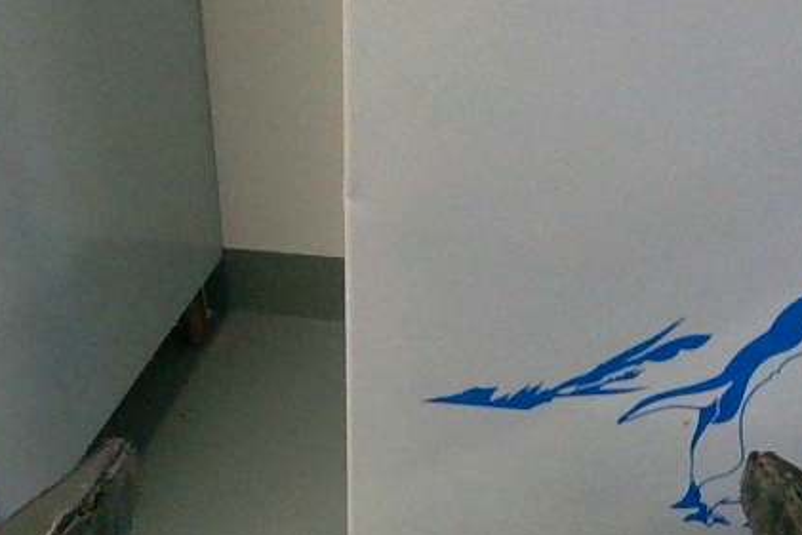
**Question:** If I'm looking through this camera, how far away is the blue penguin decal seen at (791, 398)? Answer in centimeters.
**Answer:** 29.6 cm

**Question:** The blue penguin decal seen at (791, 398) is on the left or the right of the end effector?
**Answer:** right

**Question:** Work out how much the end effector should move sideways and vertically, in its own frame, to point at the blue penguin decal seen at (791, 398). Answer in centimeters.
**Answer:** right by 15.6 cm; down by 10.7 cm

